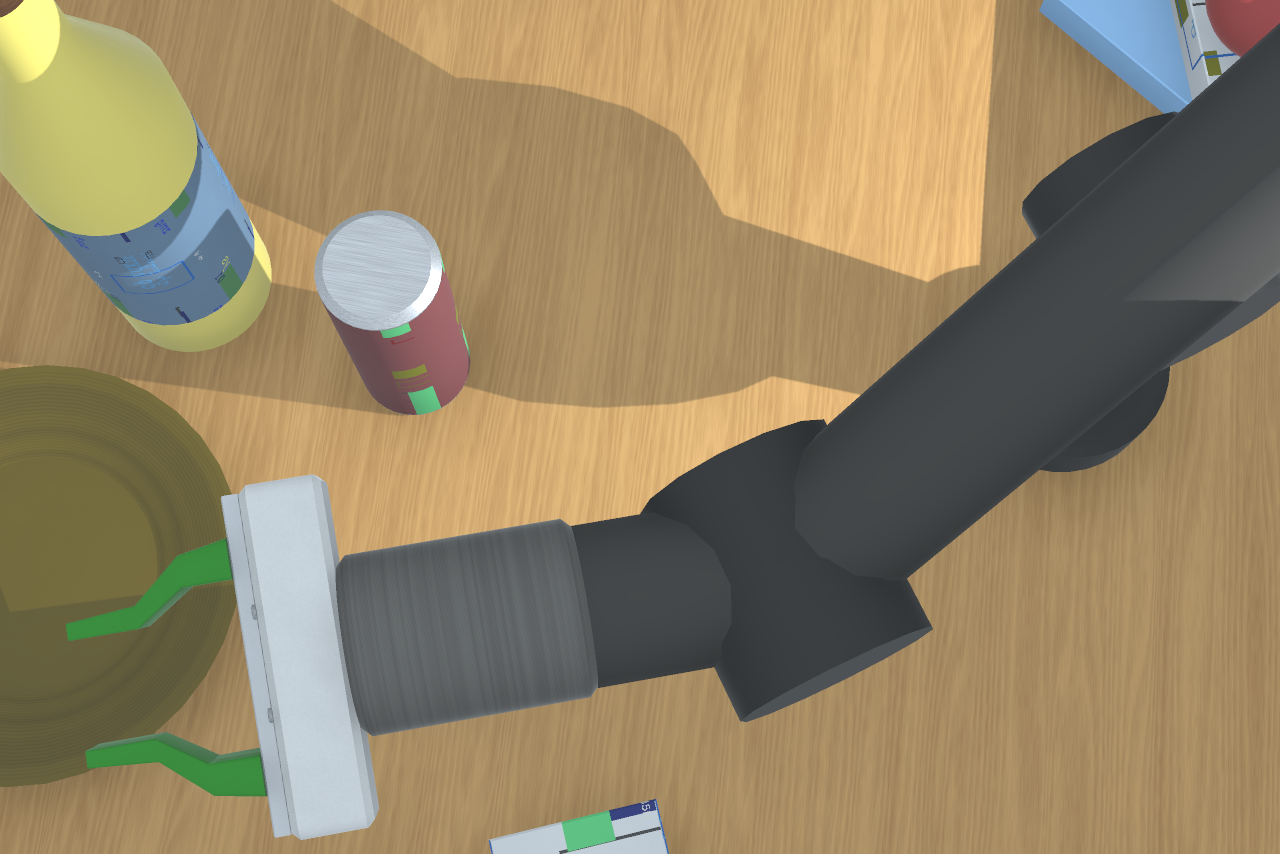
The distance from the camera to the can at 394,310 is 0.713 m.
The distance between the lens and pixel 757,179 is 0.874 m.
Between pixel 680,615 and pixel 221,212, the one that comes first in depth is pixel 680,615.
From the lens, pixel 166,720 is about 0.783 m away.
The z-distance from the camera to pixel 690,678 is 0.806 m.
